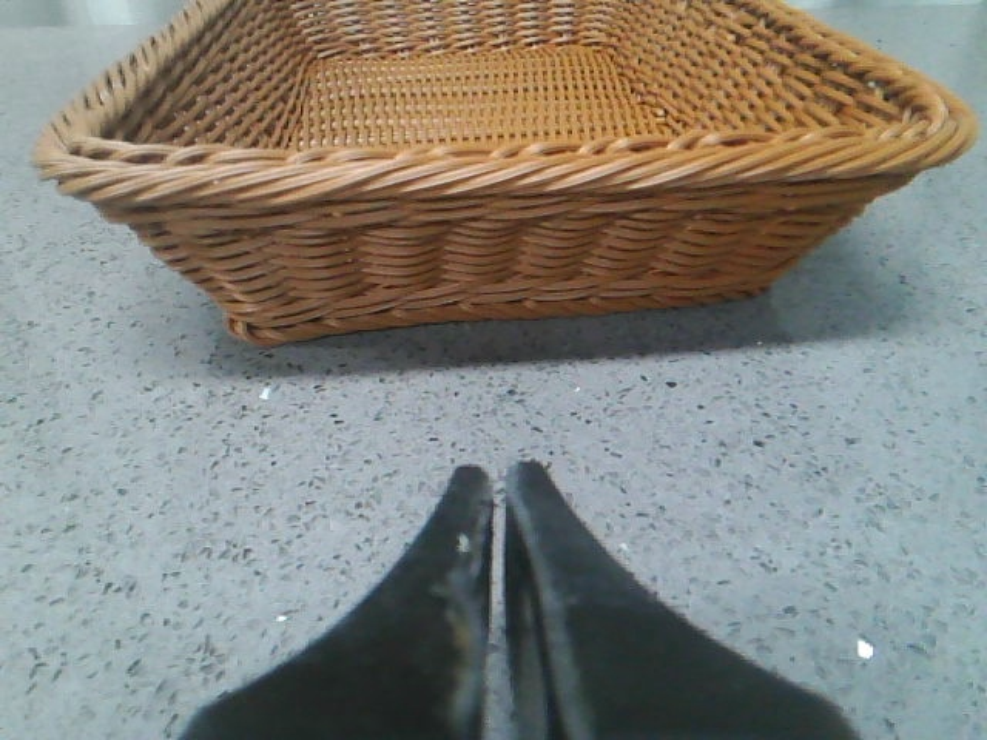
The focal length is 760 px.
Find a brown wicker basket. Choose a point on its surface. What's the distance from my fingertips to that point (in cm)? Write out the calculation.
Where the fingertips would meet: at (491, 555), depth ≈ 11.6 cm
Brown wicker basket: at (494, 232), depth ≈ 20.1 cm
Forward = object depth − fingertip depth = 20.1 − 11.6 = 8.5 cm
Right of the fingertips ≈ 0.0 cm
Down from the fingertips ≈ -6.2 cm
Total distance = √(forward² + right² + down²) = √(8.5² + 0.0² + (-6.2)²) = 10.5 cm
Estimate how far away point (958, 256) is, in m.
0.274
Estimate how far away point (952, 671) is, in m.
0.145
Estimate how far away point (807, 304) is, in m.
0.249
